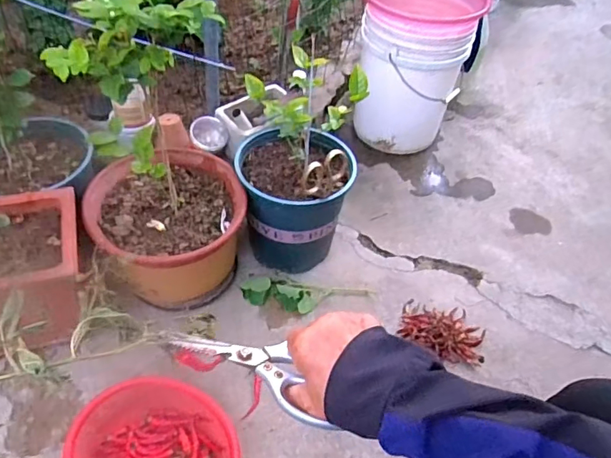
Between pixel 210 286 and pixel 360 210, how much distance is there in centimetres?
49.0

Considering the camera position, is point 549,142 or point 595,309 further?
point 549,142

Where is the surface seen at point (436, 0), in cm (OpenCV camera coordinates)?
(38.6, -67.4, 147.0)

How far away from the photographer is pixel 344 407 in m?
0.39

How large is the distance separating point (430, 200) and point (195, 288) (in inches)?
28.89

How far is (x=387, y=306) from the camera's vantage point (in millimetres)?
1159

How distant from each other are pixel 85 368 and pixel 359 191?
0.83m

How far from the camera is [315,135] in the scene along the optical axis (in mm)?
1102

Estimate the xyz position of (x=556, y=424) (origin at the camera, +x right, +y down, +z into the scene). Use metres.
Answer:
(0.171, 0.133, 0.340)

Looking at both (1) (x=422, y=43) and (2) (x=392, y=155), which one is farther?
(2) (x=392, y=155)

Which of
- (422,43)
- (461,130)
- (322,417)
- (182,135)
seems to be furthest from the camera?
(461,130)

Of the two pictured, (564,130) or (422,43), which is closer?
(422,43)

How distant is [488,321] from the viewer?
1.15 metres

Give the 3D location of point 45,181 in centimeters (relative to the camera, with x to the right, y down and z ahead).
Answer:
(-54.7, -10.0, 104.9)

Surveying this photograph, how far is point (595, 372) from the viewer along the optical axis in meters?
1.09

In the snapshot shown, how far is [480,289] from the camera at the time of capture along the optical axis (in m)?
1.22

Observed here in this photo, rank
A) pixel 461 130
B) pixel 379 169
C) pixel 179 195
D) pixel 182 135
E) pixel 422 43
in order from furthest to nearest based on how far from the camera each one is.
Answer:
pixel 461 130 → pixel 379 169 → pixel 422 43 → pixel 182 135 → pixel 179 195

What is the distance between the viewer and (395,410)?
35.5 cm

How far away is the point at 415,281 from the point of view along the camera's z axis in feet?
4.00

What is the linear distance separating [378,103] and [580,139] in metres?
0.85

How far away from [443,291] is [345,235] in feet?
0.92

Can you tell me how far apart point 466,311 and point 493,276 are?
15.3cm

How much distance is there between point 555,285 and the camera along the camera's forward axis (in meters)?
1.25
